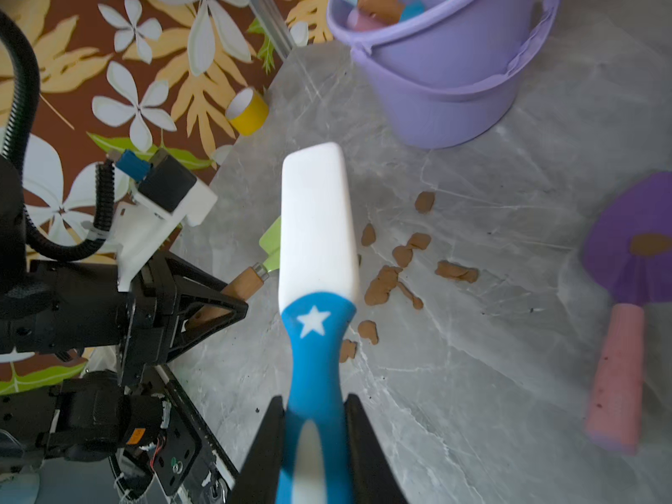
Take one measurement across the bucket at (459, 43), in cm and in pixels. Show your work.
True size ≈ 17.0 cm
Opposite edges: (345, 43), (522, 43)
Size in pixels = 522 − 345 = 177 px
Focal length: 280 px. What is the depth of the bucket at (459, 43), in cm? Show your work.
Distance from the camera = focal length × true size ÷ size in pixels = 280 × 17.0 ÷ 177 = 26.9 cm
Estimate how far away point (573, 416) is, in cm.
22.4
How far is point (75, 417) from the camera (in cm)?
33.3
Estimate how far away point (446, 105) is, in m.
0.306
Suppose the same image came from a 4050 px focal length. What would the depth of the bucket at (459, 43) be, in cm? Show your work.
Distance from the camera = focal length × true size ÷ size in pixels = 4050 × 17.0 ÷ 177 = 389.0 cm
